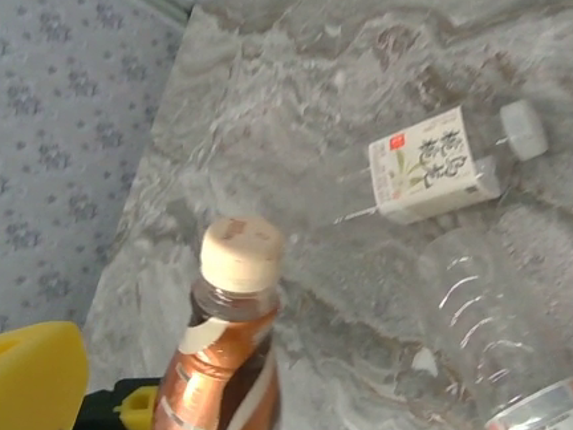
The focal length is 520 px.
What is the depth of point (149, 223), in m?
0.685
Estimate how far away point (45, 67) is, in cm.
73.1
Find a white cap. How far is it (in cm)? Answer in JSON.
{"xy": [240, 247], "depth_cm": 19.7}
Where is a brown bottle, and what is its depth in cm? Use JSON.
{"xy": [216, 410], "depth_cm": 21.0}
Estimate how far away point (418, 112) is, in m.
0.460
